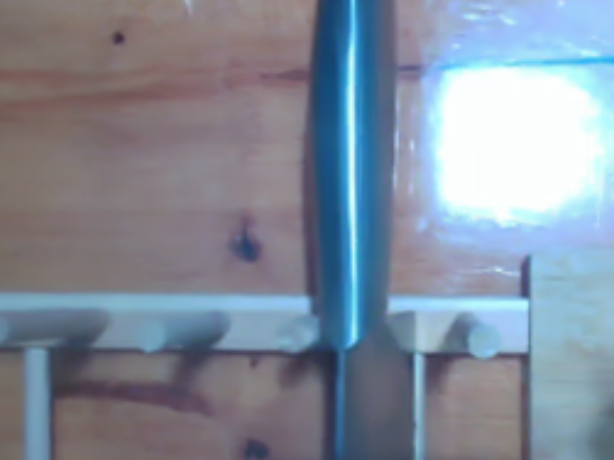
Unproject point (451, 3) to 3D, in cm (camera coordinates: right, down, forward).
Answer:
(5.1, -8.0, 39.4)

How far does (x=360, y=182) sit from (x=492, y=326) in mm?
109

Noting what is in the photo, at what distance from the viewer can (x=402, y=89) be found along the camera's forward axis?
1.291 feet

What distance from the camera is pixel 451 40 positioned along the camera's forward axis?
393mm

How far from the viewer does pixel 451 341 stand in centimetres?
37.1

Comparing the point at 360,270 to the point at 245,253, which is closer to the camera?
the point at 360,270

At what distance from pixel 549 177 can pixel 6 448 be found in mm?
217

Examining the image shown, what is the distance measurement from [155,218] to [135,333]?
0.04 m

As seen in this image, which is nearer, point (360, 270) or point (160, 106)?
point (360, 270)

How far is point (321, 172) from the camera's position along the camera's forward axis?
11.16 inches

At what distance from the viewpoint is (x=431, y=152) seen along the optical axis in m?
0.39

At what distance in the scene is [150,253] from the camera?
0.40 metres

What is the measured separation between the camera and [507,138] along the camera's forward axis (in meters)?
0.39

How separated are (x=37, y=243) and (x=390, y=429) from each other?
14.4 cm

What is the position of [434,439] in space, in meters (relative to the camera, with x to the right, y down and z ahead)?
(0.045, 0.074, 0.386)

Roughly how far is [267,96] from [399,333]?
98 millimetres

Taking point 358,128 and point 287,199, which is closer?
point 358,128

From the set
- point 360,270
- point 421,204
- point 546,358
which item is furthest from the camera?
point 421,204

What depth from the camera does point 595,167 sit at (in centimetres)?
38.5

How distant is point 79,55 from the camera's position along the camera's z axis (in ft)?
1.33

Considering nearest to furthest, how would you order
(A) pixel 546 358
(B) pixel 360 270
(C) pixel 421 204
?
1. (B) pixel 360 270
2. (A) pixel 546 358
3. (C) pixel 421 204

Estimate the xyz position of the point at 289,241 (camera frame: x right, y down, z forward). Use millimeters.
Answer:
(-6, 4, 395)

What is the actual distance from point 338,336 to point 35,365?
15.6 cm
